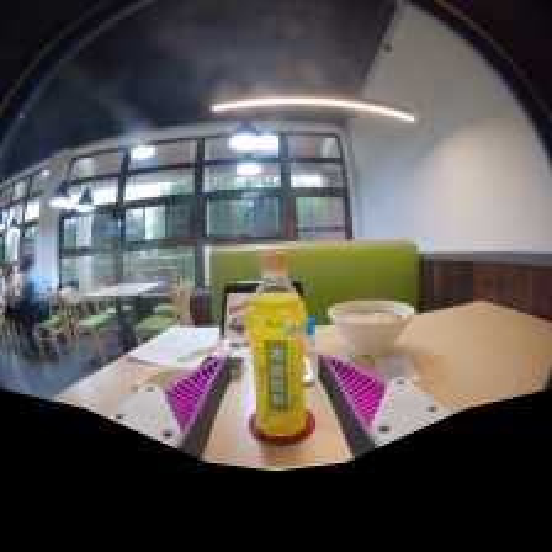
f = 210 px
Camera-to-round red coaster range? 0.20 m
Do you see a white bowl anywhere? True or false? True
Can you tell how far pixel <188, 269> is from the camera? 3.10 m
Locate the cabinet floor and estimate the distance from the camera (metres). Not in the image
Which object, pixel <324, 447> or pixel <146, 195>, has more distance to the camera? Pixel <146, 195>
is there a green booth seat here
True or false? True
